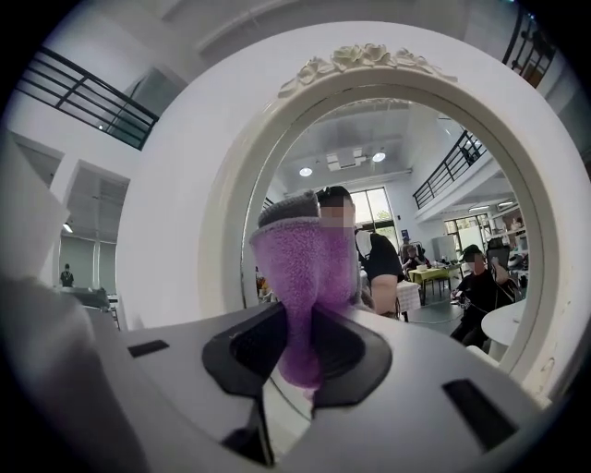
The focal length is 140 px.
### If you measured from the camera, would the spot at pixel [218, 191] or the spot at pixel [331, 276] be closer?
The spot at pixel [331, 276].

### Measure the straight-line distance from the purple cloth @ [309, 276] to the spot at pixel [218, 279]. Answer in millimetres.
105 mm.

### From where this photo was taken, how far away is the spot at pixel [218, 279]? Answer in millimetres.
137 mm.

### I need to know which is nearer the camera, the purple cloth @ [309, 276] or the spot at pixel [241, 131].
The purple cloth @ [309, 276].

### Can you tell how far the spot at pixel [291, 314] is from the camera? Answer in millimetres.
95 mm.

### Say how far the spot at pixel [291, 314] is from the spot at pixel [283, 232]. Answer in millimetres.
61 mm.

